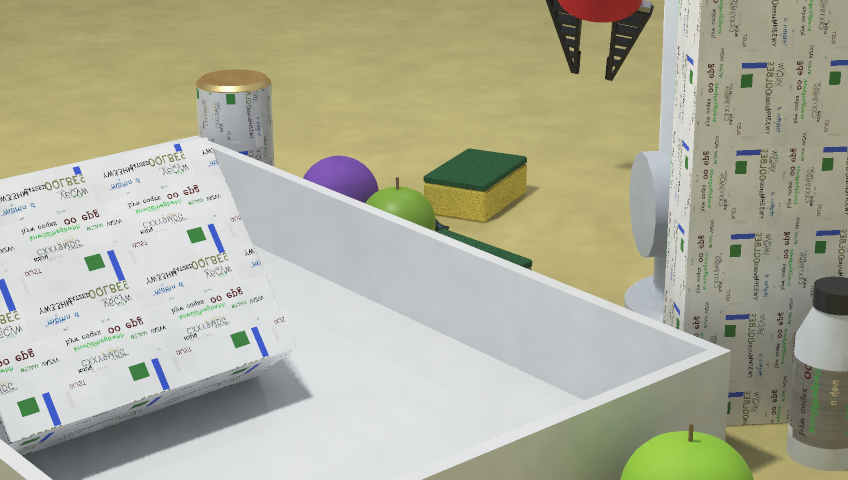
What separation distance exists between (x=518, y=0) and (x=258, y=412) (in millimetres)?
1325

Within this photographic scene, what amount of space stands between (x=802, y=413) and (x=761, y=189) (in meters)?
0.140

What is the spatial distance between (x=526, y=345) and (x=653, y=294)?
0.115m

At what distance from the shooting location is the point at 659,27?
211.6 centimetres

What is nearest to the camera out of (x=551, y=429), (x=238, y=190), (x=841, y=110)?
(x=551, y=429)

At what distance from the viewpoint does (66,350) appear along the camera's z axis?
980mm

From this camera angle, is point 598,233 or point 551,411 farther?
point 598,233

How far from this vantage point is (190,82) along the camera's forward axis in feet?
6.124

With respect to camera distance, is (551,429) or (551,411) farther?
(551,411)

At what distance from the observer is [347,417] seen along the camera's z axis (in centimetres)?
105.2

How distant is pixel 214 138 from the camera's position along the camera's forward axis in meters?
1.395

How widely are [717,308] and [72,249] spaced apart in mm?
408

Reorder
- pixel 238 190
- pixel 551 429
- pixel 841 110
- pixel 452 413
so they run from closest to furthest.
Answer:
pixel 551 429, pixel 841 110, pixel 452 413, pixel 238 190

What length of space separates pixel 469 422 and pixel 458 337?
0.129 m

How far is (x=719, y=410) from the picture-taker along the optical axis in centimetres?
98.3

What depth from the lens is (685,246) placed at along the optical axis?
1.002 meters

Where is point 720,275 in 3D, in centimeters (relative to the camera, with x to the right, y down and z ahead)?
(18.6, 2.2, 100.5)

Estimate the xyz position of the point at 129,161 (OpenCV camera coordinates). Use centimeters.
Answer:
(-19.3, -5.1, 105.2)

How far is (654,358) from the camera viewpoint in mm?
1013

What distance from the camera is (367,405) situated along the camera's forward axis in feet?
3.506

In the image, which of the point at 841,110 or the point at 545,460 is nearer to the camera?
the point at 545,460

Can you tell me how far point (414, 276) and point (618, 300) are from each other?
0.168 meters

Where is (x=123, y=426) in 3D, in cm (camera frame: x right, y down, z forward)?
(-19.5, 12.1, 104.2)
